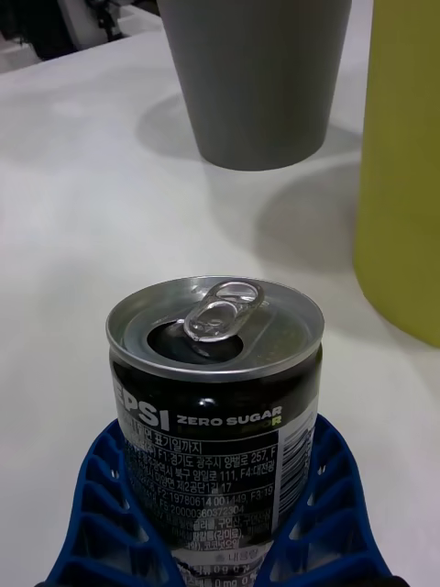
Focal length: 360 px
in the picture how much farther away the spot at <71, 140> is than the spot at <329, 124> 6.7 centimeters
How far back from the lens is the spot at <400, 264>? 21.8 centimeters
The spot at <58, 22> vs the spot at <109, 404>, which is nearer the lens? The spot at <109, 404>
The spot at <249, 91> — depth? 33.0 centimeters
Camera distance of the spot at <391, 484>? 18.9 centimeters
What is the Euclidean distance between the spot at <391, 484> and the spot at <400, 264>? 12.4 centimeters
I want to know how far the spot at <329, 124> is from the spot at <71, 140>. 35.1 centimeters
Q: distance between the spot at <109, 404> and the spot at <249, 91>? 29.5 centimeters
